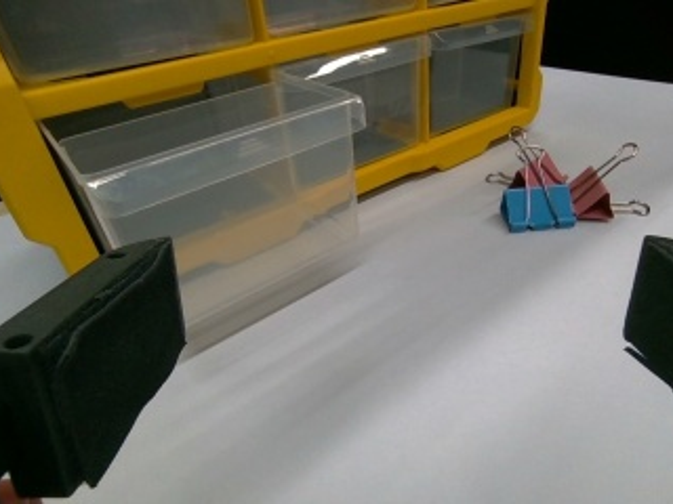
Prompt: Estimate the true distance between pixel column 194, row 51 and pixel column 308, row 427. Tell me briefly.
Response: ~19.3 centimetres

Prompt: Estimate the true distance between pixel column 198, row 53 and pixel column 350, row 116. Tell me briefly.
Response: ~9.6 centimetres

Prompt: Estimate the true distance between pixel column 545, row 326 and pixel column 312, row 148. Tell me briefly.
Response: ~13.9 centimetres

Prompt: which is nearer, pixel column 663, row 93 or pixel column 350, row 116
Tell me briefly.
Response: Pixel column 350, row 116, it seems.

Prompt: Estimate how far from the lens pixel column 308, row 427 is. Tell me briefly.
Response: Looks like 18.6 centimetres.

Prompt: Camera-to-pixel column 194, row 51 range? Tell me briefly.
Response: Maybe 24.1 centimetres.

